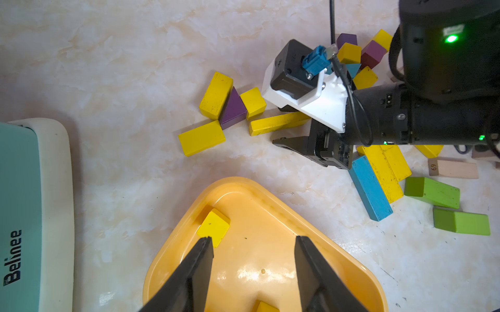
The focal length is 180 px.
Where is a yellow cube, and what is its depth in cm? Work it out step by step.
Position in the image: (214, 226)
Endpoints: (203, 220), (224, 234)
Span in pixels = √((224 − 203)² + (234 − 220)²) = 25 px
Real span ≈ 3.0 cm
Distance = focal length × real span ÷ span in pixels = 180 × 3.0 ÷ 25 = 21.6 cm
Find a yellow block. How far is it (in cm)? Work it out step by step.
Position in the image: (202, 138)
Endpoints: (181, 146), (222, 130)
Span in pixels = √((222 − 181)² + (146 − 130)²) = 44 px
Real span ≈ 5.9 cm
Distance = focal length × real span ÷ span in pixels = 180 × 5.9 ÷ 44 = 24.1 cm
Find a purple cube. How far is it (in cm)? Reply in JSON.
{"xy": [349, 38], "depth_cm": 30.7}
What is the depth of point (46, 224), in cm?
18.7
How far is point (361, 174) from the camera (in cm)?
26.7
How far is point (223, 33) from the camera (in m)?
0.296
